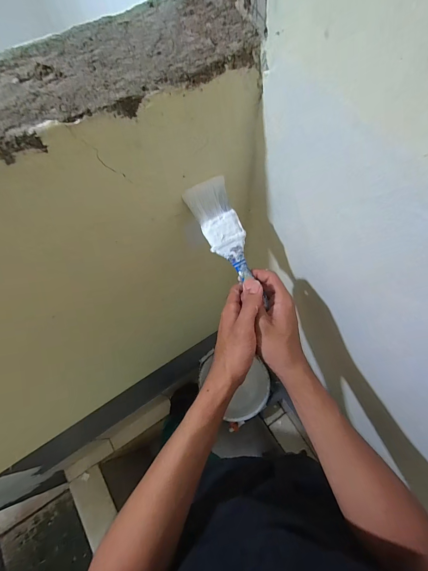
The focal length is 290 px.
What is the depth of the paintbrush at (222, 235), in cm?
38.4
